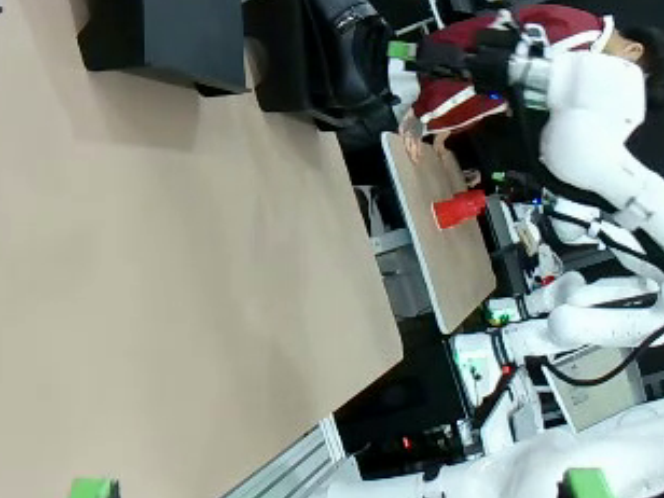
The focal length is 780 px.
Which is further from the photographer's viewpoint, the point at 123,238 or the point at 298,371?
the point at 298,371

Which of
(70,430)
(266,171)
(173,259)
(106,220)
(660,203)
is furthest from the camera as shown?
(266,171)

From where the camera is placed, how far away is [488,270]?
122.66 inches

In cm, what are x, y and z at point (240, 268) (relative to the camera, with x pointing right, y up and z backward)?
(-10.0, -2.1, -85.2)

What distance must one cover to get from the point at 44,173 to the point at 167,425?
23.0 centimetres

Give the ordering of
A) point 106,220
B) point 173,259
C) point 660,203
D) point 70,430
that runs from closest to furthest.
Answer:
point 70,430 < point 106,220 < point 173,259 < point 660,203

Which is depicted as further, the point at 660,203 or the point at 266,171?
the point at 266,171

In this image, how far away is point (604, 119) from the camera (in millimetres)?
932

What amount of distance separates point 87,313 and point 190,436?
0.154 meters

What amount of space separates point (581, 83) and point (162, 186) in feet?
1.781

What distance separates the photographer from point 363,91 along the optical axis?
108.8cm

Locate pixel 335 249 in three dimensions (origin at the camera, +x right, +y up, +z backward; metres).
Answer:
(0.005, 0.000, -1.159)

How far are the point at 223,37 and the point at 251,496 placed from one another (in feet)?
1.888

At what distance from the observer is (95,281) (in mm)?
607

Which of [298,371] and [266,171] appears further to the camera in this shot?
[266,171]

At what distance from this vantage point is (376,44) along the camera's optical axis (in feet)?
3.667

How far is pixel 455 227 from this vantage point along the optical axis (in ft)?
8.985

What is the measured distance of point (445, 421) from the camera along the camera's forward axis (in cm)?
221.2

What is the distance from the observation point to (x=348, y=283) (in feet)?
3.837

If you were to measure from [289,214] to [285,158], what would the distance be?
0.312ft

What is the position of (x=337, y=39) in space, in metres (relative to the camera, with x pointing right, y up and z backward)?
(0.007, 0.290, -1.057)

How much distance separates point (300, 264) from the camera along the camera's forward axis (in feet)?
3.325

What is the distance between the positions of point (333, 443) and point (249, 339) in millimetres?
503
